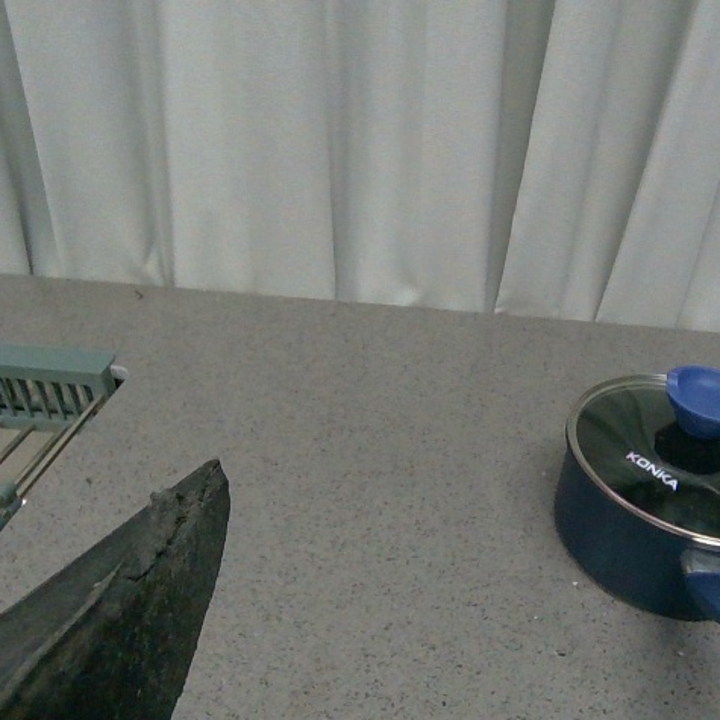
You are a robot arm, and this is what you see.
Input: Q: fingertip offset to the pot at (634, 523) in gripper frame?
(A) 120 mm to the left; 195 mm up; 192 mm forward
(B) 120 mm to the right; 195 mm down; 192 mm forward
(C) 120 mm to the left; 195 mm down; 192 mm forward
(D) 120 mm to the right; 195 mm up; 192 mm forward
Output: (B)
